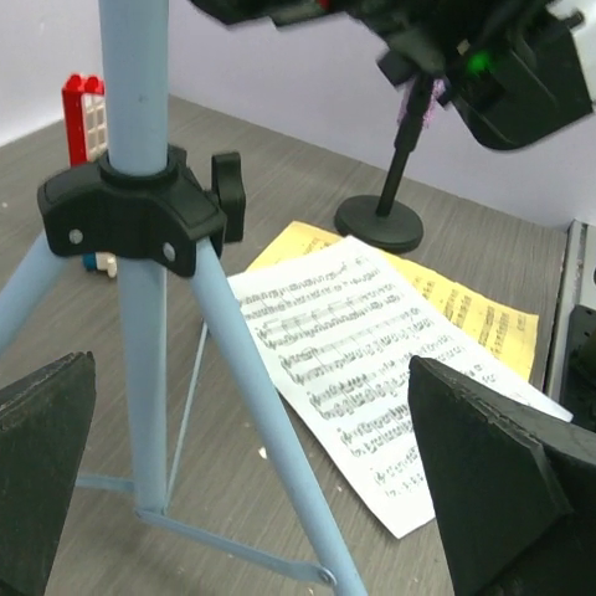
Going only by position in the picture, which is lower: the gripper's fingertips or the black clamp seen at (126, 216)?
the gripper's fingertips
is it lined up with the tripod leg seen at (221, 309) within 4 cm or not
yes
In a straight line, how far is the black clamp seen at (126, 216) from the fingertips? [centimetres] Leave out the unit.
6.6
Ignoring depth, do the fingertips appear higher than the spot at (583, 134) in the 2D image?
no
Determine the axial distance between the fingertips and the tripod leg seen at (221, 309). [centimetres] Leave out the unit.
3.5
